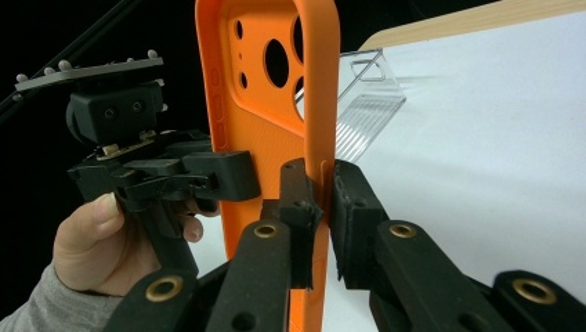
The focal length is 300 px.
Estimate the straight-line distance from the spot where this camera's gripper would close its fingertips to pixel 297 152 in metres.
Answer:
0.01

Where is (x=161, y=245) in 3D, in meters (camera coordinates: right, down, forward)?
(-0.092, 0.056, 0.210)

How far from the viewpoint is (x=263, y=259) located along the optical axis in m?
0.06

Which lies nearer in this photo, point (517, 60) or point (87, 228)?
point (87, 228)

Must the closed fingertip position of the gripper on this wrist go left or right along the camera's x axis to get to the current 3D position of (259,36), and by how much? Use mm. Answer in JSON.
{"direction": "left", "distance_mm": 20}

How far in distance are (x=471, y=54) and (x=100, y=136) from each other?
0.39 metres

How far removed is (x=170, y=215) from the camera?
0.574ft

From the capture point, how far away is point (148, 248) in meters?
0.23

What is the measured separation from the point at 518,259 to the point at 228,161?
0.625 ft

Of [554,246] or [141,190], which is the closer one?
[141,190]

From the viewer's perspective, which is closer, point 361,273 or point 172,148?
point 361,273

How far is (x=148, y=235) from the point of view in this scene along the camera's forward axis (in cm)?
21.2

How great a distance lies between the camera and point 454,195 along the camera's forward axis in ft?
0.81

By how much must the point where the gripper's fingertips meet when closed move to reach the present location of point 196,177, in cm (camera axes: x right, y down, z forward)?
(-5.5, -0.1, 3.4)

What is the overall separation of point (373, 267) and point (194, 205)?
15.4 cm

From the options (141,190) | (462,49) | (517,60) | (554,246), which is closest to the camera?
(141,190)

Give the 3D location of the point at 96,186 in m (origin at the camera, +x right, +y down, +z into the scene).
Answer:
(-0.113, 0.012, 0.172)

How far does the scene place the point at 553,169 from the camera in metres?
0.21

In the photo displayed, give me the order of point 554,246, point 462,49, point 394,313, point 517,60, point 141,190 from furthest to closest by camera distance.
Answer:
point 462,49 > point 517,60 > point 554,246 > point 141,190 > point 394,313

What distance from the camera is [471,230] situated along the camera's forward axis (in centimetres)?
21.9

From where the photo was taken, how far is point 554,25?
302mm

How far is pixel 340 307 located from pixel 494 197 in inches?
5.78

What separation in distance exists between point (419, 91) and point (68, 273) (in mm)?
386

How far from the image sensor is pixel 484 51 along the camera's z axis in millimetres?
341

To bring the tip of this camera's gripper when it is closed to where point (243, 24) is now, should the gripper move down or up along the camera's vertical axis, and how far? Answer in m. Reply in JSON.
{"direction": "up", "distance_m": 0.061}

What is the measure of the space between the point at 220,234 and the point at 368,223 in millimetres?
394

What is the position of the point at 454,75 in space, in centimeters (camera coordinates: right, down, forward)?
(18.9, -10.5, 34.9)
